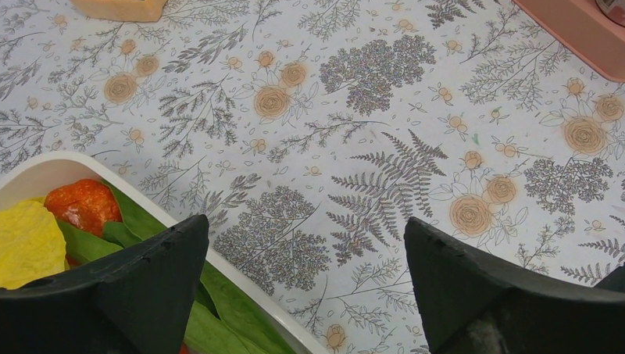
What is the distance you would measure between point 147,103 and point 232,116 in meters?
0.104

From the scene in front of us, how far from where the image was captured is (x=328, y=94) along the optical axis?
1.220ft

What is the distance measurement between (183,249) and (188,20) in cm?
37.9

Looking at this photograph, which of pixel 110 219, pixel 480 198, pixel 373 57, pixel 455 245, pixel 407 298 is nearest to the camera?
pixel 455 245

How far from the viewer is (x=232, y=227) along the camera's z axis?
1.111 feet

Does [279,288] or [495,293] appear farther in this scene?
[279,288]

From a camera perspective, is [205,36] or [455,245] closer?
[455,245]

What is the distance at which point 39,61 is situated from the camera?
409 mm

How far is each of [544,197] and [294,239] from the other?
0.249 meters

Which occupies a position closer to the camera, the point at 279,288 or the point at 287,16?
the point at 279,288

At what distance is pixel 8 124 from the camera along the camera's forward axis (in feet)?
1.272

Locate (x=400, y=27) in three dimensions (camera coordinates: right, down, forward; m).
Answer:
(0.101, -0.172, 0.389)

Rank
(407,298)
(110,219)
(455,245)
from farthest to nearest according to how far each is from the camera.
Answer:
1. (407,298)
2. (110,219)
3. (455,245)

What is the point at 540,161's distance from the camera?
338 millimetres

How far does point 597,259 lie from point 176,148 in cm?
43.1

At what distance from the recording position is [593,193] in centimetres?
32.6

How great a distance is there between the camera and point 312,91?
1.226ft

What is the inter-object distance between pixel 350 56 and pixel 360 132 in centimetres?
9.3

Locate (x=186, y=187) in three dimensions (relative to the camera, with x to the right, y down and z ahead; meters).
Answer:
(-0.134, 0.011, 0.353)

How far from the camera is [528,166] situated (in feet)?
1.107

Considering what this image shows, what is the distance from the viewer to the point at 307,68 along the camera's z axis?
38.2cm

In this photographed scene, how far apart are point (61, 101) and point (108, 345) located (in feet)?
1.388

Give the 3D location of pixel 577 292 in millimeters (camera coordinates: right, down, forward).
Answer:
(54, 24, 68)
